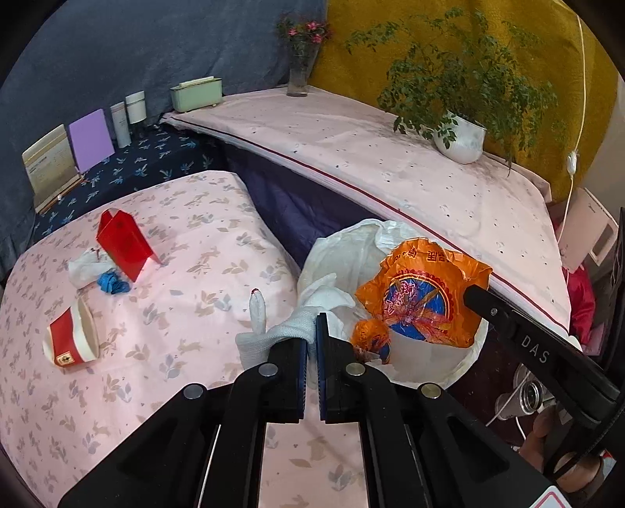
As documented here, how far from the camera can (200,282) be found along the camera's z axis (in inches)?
11.04

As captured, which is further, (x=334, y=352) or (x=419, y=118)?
(x=419, y=118)

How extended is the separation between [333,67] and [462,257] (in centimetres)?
116.0

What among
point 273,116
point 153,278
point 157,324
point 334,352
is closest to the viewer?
point 334,352

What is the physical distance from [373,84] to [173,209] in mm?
974

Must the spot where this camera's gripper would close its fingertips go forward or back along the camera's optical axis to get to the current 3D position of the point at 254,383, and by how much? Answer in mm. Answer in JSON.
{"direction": "back", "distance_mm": 60}

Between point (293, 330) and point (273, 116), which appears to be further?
point (273, 116)

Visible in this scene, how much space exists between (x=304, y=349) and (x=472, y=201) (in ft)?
1.694

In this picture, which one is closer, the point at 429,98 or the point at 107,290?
the point at 107,290

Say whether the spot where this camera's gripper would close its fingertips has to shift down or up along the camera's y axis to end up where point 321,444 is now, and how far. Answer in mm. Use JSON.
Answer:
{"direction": "down", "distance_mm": 133}

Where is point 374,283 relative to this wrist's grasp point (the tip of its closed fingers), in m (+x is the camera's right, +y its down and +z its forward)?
(0.061, -0.014, 0.108)

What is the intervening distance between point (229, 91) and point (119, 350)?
115.3cm

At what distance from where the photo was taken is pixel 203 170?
2.446 ft

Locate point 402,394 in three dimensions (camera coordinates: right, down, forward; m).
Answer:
(0.030, 0.045, 0.070)

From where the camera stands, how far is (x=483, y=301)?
0.473ft

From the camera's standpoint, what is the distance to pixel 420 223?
1.197 feet

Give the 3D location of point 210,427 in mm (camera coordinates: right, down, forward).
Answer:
(-33, 53, 60)

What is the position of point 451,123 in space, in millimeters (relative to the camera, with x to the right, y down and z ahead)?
(382, -386, 511)

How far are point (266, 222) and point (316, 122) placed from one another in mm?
408

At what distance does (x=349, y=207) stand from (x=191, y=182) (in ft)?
1.278

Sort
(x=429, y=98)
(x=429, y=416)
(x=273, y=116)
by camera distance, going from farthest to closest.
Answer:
(x=273, y=116)
(x=429, y=98)
(x=429, y=416)

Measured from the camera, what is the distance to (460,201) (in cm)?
42.5

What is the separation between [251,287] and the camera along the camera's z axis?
11.10 inches

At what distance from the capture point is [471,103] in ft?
1.626

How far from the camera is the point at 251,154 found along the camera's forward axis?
722mm

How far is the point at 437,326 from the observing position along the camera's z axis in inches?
7.33

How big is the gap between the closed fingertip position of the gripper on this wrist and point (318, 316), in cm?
1.6
